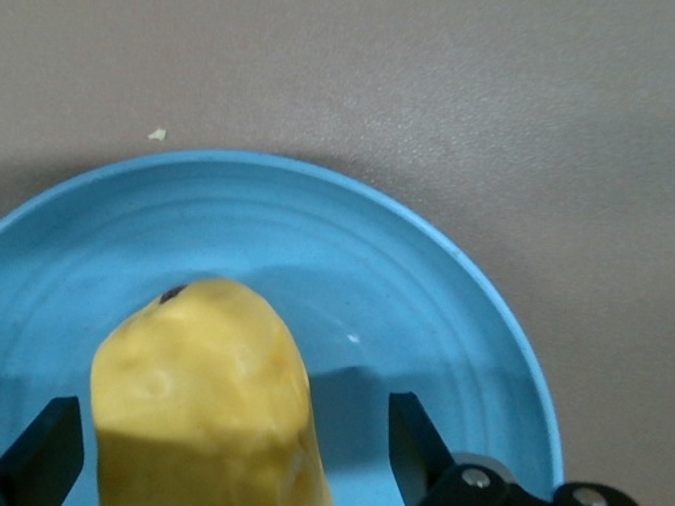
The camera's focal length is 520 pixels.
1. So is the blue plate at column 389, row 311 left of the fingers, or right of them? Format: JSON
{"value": "right"}
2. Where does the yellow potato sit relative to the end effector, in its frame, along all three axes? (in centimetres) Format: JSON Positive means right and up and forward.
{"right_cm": -0.7, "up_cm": 2.2, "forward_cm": -3.2}
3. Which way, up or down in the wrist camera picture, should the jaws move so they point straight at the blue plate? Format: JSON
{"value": "up"}
